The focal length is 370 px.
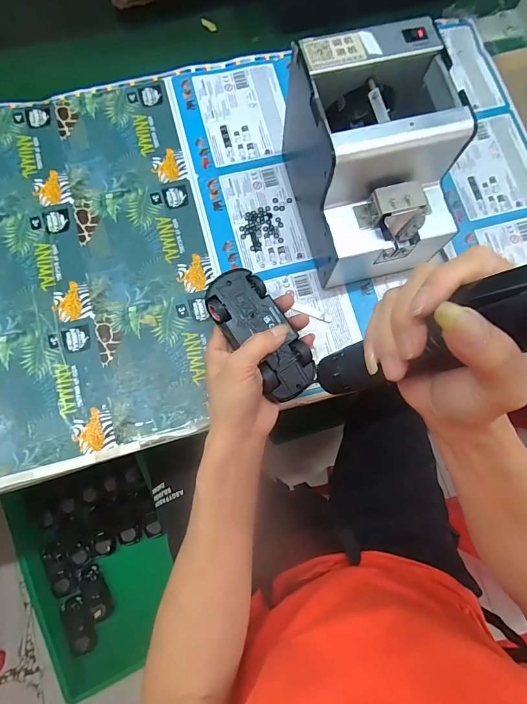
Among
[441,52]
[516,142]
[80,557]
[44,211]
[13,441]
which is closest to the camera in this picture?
[441,52]

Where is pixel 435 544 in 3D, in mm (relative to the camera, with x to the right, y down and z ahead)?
(226, 252, 480)

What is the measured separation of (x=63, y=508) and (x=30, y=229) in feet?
2.915

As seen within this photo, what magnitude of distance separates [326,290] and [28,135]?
1.351ft

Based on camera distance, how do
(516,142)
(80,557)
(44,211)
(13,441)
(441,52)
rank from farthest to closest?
(80,557) > (516,142) > (44,211) > (13,441) > (441,52)

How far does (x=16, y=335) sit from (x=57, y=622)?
0.965 meters

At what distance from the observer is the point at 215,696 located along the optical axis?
0.306 meters

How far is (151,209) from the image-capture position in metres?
0.437

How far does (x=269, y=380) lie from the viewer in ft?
1.111

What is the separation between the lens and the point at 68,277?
1.362 feet

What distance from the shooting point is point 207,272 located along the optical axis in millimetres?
424

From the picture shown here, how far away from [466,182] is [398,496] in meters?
0.429

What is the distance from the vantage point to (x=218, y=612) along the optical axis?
0.323 m

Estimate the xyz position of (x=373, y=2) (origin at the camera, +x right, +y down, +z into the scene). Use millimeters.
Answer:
(155, -489, 512)

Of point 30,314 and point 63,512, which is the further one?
point 63,512

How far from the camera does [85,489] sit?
1.045m

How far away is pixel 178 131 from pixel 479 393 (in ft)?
1.508

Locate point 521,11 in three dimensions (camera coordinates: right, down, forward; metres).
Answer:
(0.364, -0.479, 0.515)

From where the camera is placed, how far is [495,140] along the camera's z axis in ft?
1.563

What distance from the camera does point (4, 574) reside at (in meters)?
1.076

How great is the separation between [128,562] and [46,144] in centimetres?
102.8

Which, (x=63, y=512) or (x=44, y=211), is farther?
(x=63, y=512)

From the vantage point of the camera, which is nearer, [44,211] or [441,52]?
[441,52]
